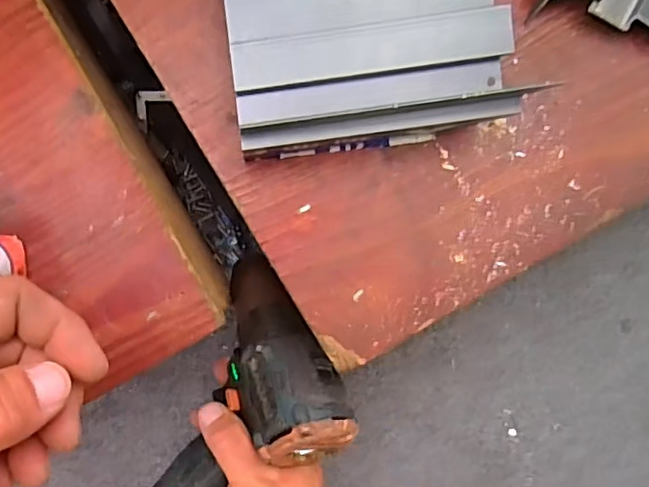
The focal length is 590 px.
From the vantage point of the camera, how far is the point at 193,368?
1.561ft

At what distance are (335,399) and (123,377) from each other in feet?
0.412

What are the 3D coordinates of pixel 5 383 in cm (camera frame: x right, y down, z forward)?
(-10.6, 4.7, 18.0)

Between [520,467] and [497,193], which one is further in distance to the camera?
[520,467]

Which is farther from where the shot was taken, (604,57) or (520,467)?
(520,467)

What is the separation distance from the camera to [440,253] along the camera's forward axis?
1.063 ft

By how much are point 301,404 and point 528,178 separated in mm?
171

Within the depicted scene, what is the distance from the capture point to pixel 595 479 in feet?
1.682

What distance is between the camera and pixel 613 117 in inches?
13.05

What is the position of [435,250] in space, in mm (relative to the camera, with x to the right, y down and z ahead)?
(55, 6, 324)

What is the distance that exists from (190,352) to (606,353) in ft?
1.092

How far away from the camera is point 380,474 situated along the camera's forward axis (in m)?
0.489

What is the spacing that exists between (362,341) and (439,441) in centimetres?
21.8

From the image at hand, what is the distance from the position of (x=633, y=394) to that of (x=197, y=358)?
0.351 meters

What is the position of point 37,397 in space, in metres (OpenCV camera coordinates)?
(-0.099, 0.053, 0.188)

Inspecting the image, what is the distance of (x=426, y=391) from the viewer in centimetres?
49.3

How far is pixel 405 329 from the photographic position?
0.322m

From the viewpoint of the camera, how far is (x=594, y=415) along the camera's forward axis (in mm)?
508

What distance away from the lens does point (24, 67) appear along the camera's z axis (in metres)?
0.305

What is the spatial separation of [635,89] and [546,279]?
0.648ft

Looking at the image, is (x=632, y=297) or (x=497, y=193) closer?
(x=497, y=193)
